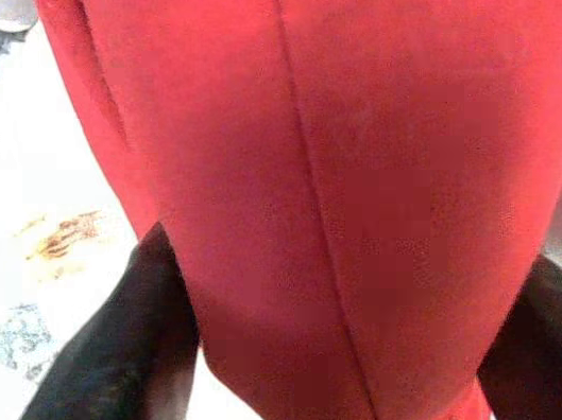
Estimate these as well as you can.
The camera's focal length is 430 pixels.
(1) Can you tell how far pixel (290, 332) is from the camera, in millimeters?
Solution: 60
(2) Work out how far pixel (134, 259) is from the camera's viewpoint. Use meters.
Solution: 0.072
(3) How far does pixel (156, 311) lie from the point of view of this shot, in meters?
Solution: 0.061
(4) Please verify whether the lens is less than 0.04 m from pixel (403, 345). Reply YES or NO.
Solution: NO
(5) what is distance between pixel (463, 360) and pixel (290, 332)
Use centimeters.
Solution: 2.7
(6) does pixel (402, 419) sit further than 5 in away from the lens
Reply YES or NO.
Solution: NO
